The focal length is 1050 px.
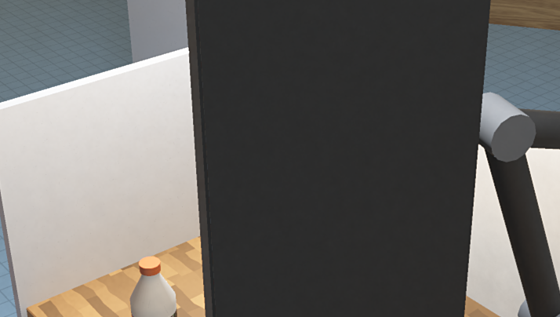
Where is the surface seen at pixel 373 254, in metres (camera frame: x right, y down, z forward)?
(0.108, 0.111, 1.215)

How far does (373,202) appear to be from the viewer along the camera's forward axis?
1181mm

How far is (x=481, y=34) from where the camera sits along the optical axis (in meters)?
1.10

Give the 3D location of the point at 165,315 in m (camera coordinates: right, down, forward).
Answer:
(-0.164, 0.224, 1.505)

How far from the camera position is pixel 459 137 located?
1.16 m

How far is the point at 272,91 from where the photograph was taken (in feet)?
3.61

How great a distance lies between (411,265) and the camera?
1.23 m

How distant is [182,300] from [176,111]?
1.039 ft

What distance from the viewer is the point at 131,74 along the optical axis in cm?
169.7

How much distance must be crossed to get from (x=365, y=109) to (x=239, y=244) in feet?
0.69

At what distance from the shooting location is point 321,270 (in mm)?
1215

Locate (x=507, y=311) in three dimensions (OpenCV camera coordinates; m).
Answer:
(0.409, 0.276, 1.890)

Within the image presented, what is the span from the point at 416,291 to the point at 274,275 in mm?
174

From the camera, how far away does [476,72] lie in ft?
3.68

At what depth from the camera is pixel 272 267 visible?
1.20 meters

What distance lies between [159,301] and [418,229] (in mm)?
455

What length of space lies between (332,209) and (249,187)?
100mm
